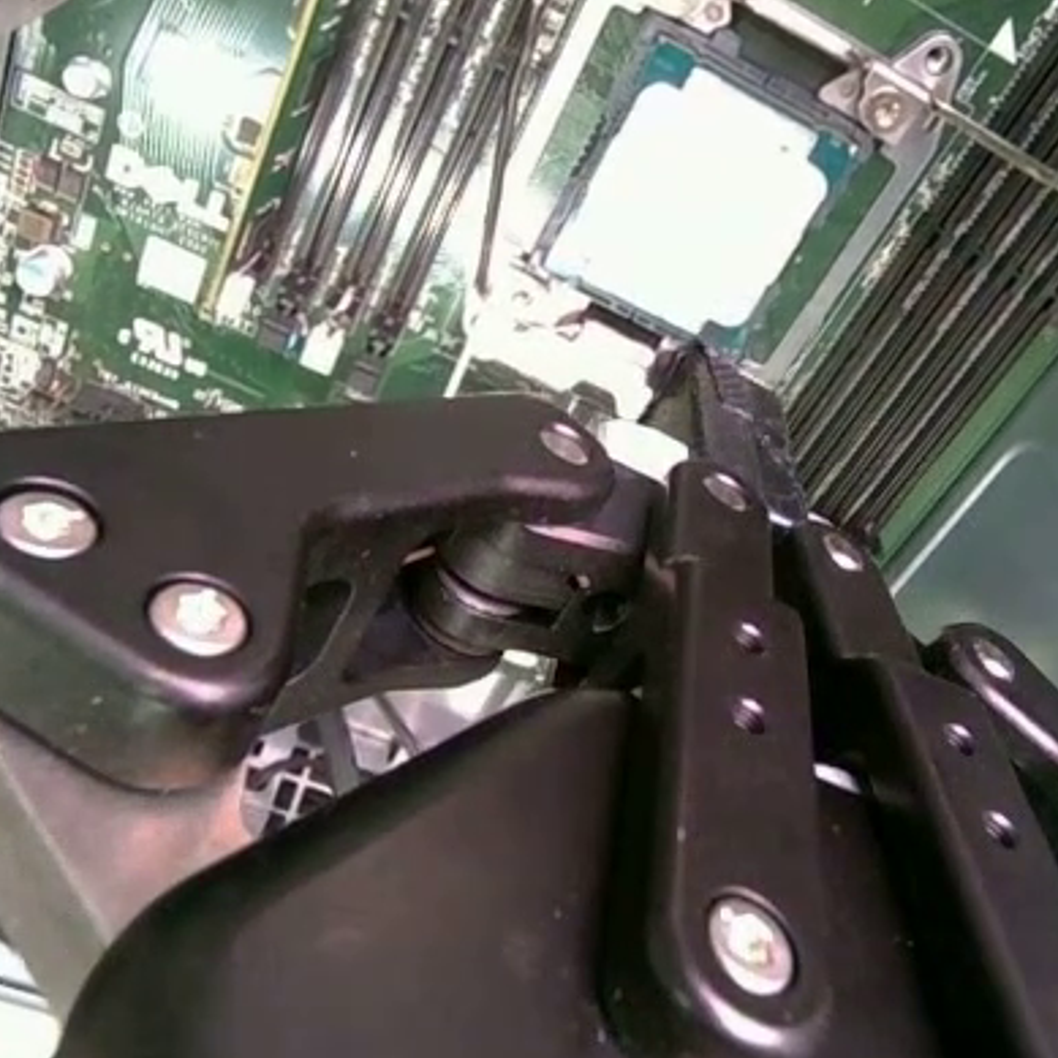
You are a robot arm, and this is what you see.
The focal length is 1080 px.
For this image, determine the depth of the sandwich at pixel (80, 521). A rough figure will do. I can't answer that: there isn't a sandwich in the photo.
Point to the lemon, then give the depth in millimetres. I can't spot any lemon.
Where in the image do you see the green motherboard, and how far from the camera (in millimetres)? (175, 112), 222 mm
